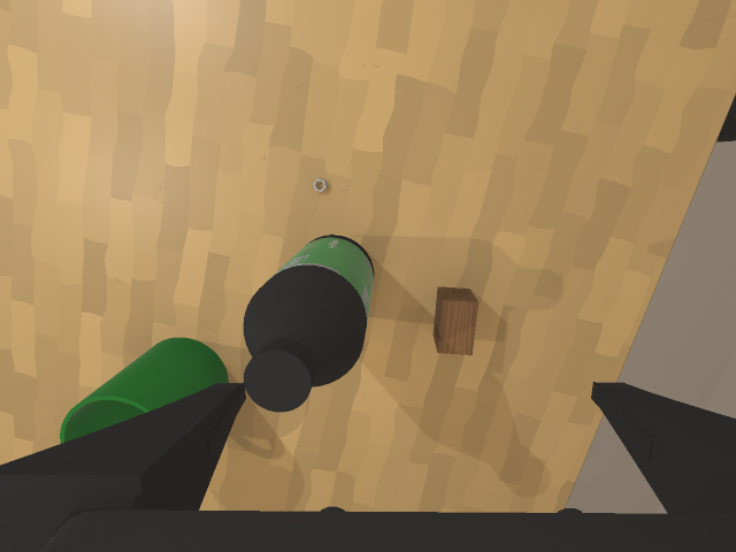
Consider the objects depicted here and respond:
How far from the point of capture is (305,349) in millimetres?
192

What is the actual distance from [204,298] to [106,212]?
0.358 feet

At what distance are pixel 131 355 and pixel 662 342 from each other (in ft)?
4.24

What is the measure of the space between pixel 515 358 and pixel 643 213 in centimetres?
15.7

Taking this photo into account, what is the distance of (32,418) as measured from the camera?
420 mm

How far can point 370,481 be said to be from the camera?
16.43 inches

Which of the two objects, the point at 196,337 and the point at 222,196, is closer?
the point at 222,196

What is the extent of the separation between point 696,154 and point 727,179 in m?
0.98

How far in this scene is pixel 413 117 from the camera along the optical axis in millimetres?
330

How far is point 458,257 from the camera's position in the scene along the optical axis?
356 mm

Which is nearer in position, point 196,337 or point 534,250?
point 534,250

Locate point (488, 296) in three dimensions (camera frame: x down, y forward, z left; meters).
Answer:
(0.017, 0.363, -0.103)

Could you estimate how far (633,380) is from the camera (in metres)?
1.20

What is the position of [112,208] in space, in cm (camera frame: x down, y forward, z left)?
(-5.8, 36.2, 21.9)

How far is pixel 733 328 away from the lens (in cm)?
114.4

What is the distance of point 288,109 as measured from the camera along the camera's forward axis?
33.4 centimetres

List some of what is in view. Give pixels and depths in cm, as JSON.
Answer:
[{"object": "nut", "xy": [316, 186], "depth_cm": 34.7}, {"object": "block", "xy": [454, 321], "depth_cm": 33.0}, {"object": "bottle", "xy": [307, 322], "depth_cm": 20.8}]

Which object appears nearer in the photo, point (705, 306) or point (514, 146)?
point (514, 146)
